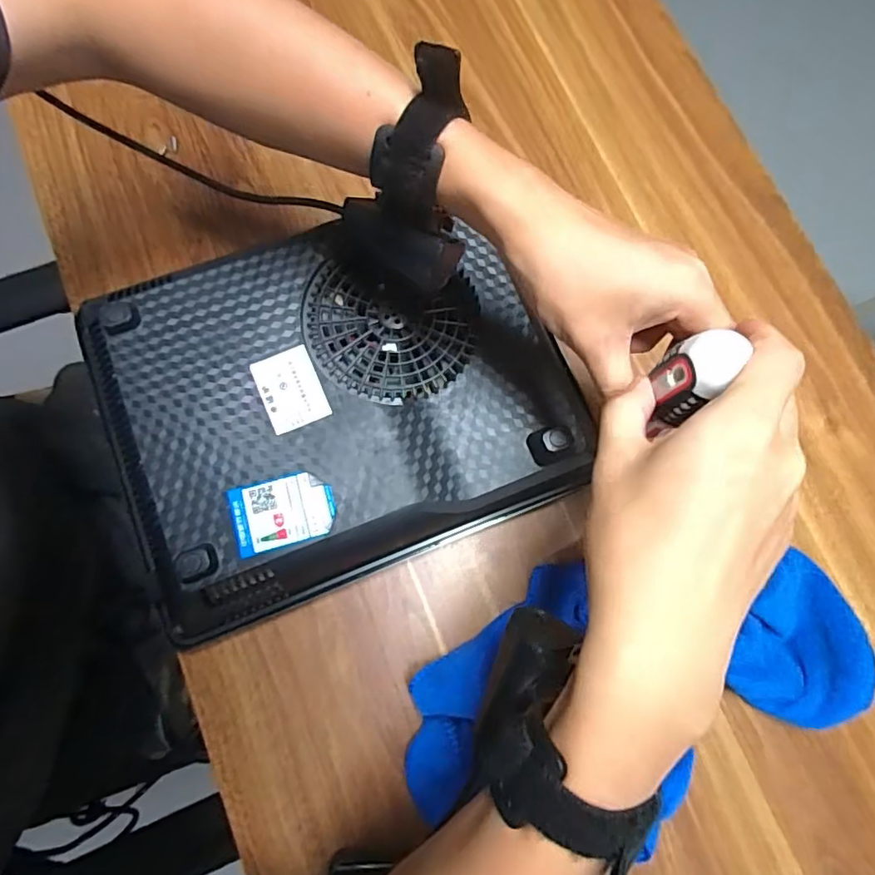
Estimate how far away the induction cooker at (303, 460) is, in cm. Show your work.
Opposite edges: (124, 490), (557, 343)
Physical size ≈ 33.7 cm
Apparent size = √((557 - 124)² + (490 - 343)²) = 457 px
Focal length ≈ 560 px
Distance from the camera = focal length × physical size / apparent size = 560 × 33.7 / 457 = 41.3 cm
